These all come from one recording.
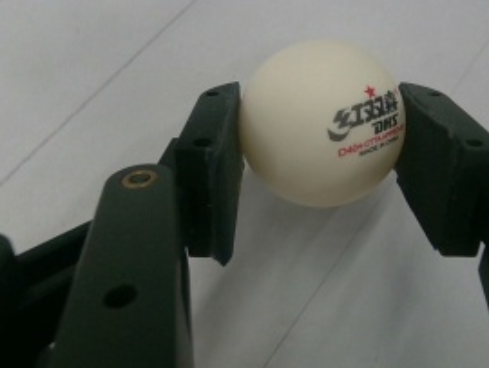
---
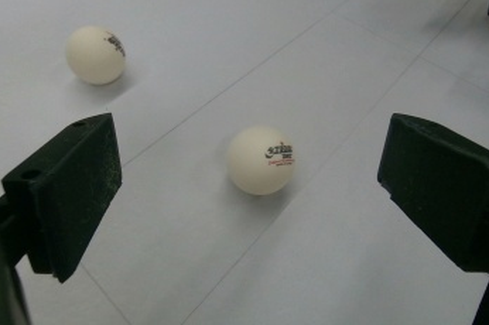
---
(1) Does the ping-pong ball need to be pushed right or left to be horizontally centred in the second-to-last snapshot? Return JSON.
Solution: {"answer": "left"}
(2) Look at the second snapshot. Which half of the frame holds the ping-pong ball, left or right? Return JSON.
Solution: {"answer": "left"}
